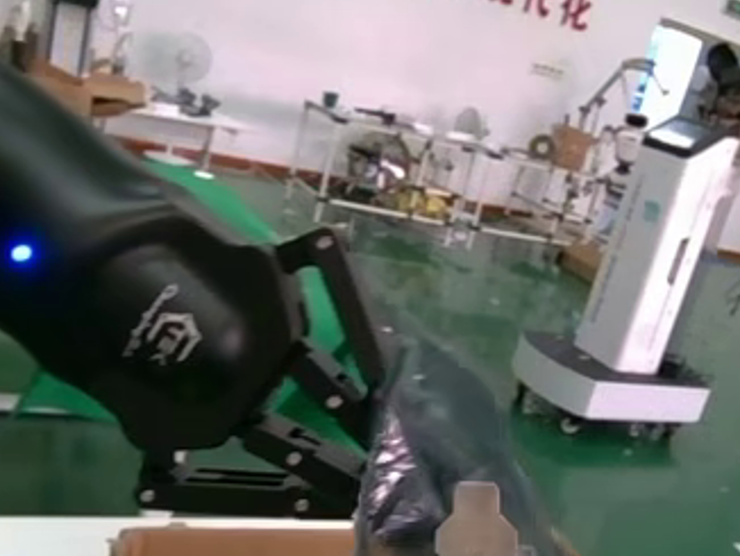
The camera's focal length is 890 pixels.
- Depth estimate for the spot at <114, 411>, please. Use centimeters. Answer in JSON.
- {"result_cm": 29.4}
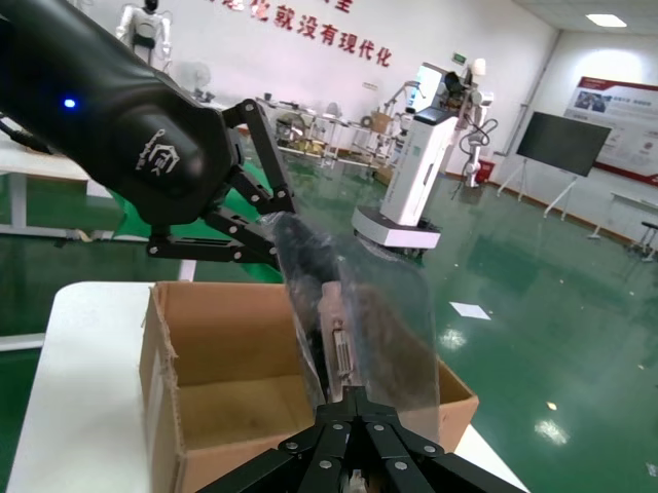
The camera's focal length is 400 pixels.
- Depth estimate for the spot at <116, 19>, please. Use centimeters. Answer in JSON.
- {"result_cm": 490.7}
